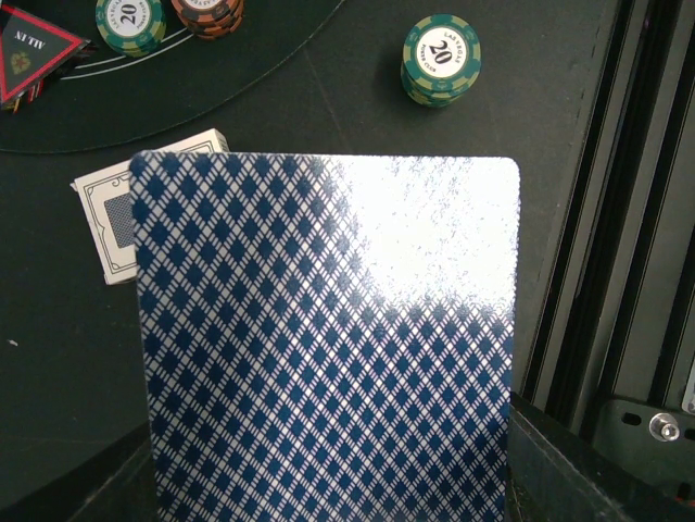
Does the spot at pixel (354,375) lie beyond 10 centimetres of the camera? no
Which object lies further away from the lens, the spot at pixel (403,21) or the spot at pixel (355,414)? the spot at pixel (403,21)
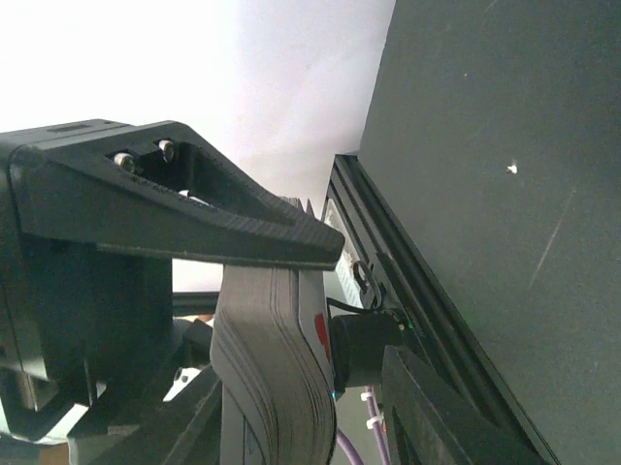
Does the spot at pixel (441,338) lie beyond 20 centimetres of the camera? yes
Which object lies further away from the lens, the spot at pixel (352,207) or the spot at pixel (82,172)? the spot at pixel (352,207)
